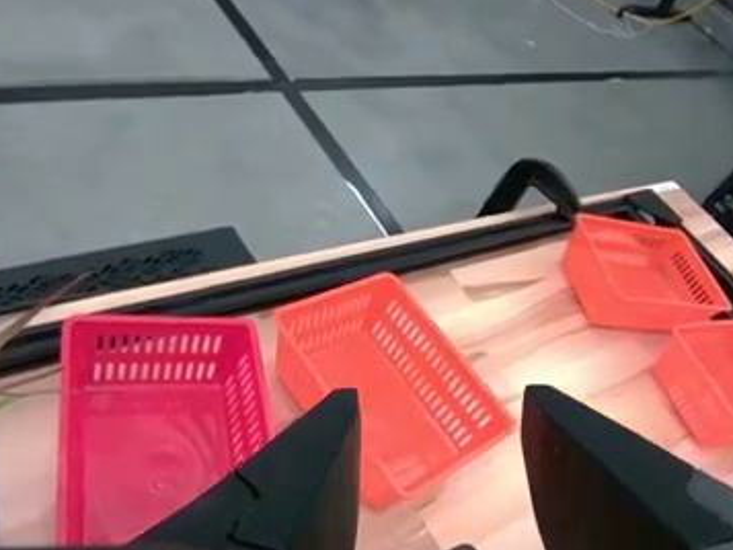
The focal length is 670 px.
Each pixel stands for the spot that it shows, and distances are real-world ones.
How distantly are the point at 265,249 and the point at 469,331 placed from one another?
1328 mm

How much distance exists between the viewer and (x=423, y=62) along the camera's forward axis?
2.963 metres

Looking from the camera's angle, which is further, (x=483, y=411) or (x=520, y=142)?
(x=520, y=142)

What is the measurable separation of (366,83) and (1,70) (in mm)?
1288

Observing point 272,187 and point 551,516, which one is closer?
point 551,516

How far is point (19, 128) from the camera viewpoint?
183.1 cm

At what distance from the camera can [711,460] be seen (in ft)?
1.931

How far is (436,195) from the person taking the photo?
2318 mm

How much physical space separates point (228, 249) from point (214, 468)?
541 mm

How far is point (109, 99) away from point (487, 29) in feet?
6.994

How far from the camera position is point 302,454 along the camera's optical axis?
7.9 cm

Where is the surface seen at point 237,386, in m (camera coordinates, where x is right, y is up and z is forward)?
(-0.085, -0.074, 0.439)

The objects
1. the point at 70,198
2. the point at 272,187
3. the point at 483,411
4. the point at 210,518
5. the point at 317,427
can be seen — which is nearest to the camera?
the point at 210,518

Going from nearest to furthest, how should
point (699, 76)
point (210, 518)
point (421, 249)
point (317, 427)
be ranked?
point (210, 518)
point (317, 427)
point (421, 249)
point (699, 76)

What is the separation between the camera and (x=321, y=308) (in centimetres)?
48.6

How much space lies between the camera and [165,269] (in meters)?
0.851

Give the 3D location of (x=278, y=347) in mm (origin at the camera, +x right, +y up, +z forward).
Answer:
(-61, -51, 461)

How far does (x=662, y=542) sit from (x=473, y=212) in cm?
230.6

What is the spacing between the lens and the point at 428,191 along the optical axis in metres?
2.316

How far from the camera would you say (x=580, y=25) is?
4.017 metres

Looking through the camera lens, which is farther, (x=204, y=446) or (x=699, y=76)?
(x=699, y=76)

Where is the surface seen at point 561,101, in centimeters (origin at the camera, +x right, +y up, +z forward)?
(94.2, 83.4, 321.9)

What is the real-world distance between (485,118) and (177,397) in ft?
8.463
